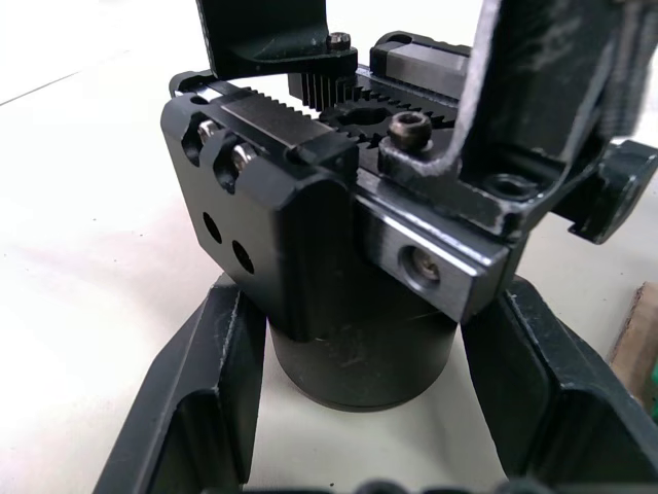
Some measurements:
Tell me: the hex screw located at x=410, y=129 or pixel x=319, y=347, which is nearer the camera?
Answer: the hex screw located at x=410, y=129
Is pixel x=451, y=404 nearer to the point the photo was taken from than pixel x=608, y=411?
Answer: no
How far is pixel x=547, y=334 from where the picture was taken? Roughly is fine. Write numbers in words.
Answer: sixty-three millimetres
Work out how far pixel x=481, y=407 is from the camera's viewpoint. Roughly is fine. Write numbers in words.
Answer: seventy-six millimetres
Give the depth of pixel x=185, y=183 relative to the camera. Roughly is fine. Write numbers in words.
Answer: seventy-two millimetres
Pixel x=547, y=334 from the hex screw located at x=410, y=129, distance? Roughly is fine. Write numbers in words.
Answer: thirty-nine millimetres
